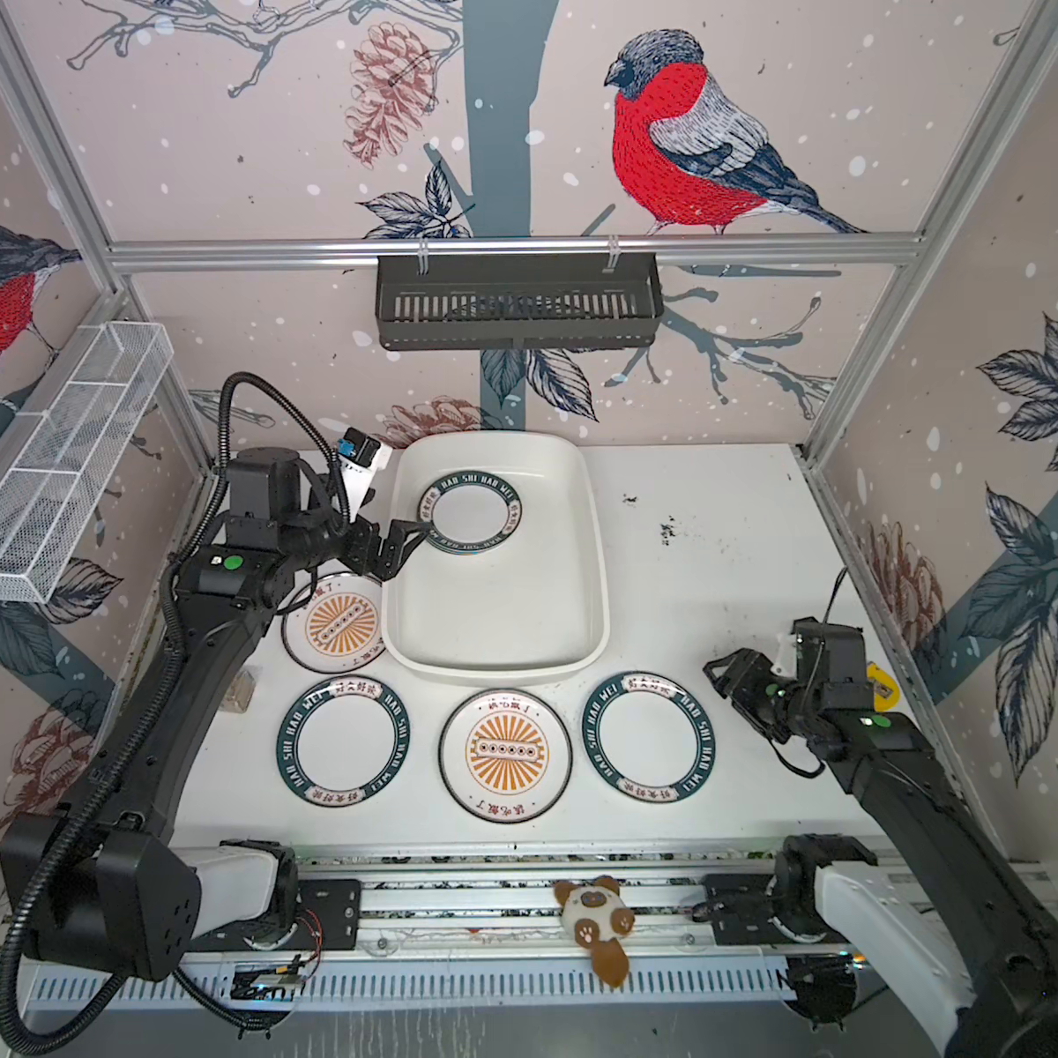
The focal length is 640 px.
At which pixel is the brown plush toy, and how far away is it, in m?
(595, 912), 0.720 m
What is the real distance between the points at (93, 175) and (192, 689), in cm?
79.9
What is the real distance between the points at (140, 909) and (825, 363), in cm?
120.5
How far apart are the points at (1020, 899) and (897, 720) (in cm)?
17.0
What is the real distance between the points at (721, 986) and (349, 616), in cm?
66.3
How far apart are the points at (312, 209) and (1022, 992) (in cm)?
105.9
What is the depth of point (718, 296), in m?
1.034
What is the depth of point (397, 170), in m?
0.888
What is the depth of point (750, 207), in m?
0.924
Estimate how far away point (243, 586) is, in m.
0.533
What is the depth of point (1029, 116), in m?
0.786
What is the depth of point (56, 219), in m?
0.877
